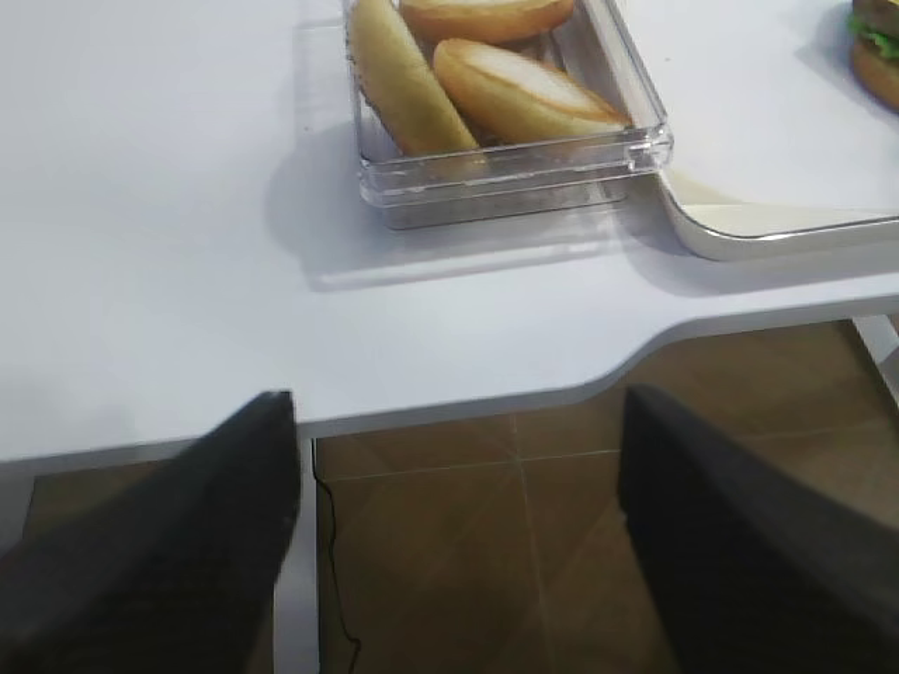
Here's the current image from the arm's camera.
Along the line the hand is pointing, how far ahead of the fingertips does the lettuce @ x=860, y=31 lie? roughly 0.327 m
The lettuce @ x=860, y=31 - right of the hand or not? yes
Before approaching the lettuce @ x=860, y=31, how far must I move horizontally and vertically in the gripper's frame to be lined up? 0.240 m to the right / 0.071 m up
